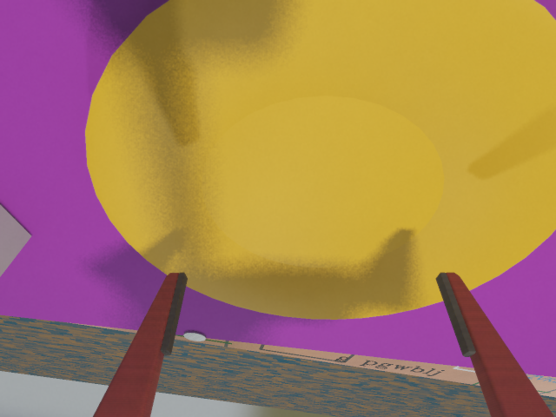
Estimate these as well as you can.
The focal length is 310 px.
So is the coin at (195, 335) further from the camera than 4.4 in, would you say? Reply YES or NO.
YES

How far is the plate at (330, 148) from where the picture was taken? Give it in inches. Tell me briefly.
I'd estimate 4.4 in.

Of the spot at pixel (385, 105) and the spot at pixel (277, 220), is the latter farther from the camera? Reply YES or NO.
YES

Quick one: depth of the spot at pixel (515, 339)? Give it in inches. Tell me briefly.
Maybe 9.0 in.

